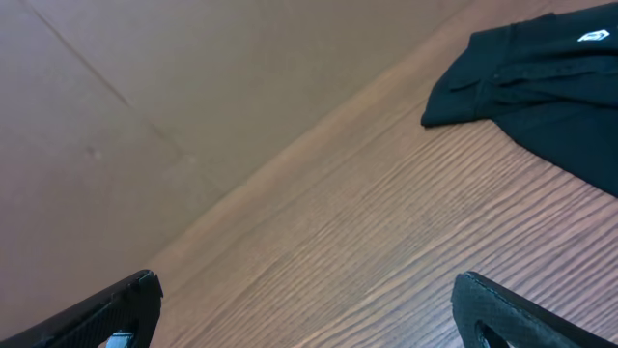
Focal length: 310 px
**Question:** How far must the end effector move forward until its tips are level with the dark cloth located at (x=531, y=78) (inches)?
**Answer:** roughly 10.9 inches

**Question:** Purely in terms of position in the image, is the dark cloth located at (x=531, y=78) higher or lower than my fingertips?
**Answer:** higher

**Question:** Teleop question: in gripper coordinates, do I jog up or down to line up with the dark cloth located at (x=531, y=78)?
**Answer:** up

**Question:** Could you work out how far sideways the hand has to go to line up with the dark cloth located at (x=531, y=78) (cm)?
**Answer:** 24.1 centimetres to the right

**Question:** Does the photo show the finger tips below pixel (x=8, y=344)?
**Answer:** no

